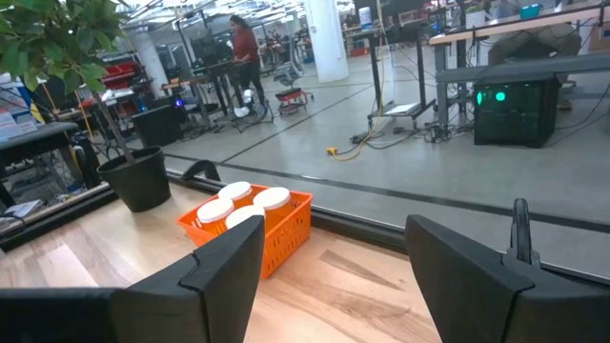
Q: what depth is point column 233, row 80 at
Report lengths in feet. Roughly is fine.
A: about 15 feet
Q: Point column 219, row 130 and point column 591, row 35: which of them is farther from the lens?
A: point column 219, row 130
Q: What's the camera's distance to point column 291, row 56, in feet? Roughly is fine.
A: about 17 feet
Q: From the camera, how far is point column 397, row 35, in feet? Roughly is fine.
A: about 9 feet
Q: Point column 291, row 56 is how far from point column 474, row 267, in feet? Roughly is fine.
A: about 18 feet
